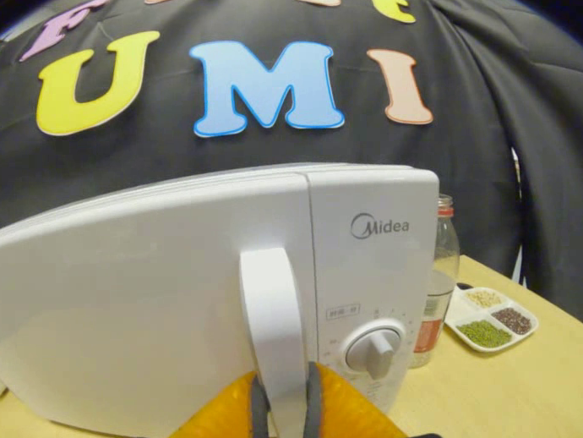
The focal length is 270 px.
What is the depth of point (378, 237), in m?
0.127
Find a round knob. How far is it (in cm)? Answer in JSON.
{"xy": [374, 349], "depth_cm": 14.3}
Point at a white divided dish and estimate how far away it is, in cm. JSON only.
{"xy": [491, 319], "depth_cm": 31.8}
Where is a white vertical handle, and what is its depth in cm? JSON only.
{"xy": [273, 332], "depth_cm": 9.9}
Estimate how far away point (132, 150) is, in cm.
48.7
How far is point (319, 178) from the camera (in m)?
0.112
